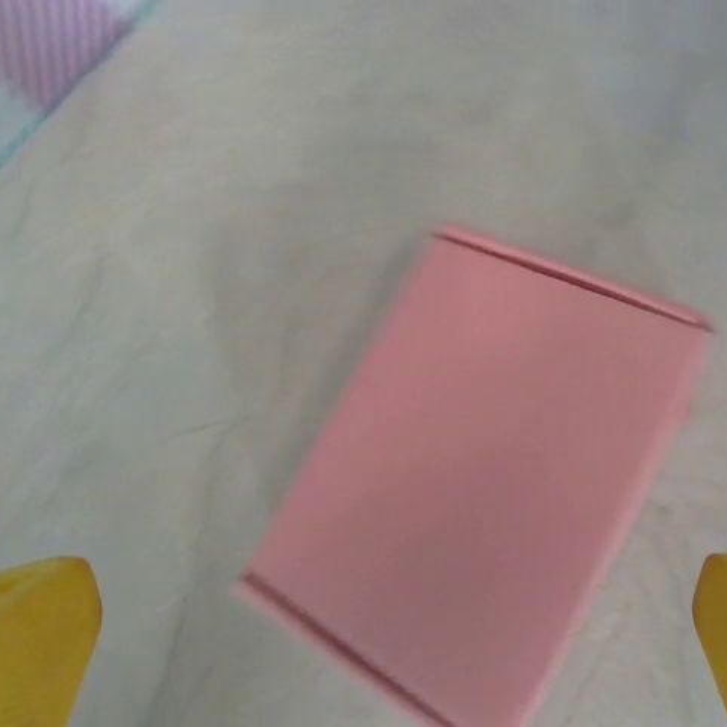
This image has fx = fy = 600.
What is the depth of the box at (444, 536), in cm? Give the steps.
Actual size ≈ 14.8 cm
Edge pixels: (370, 679), (582, 272)
Size in the image = √((582 − 370)² + (679 − 272)²) = 459 px
Depth = focal length × actual size ÷ size in the image = 600 × 14.8 ÷ 459 = 19.3 cm
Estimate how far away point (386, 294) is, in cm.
27.2
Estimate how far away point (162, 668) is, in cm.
24.9
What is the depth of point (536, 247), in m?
0.258
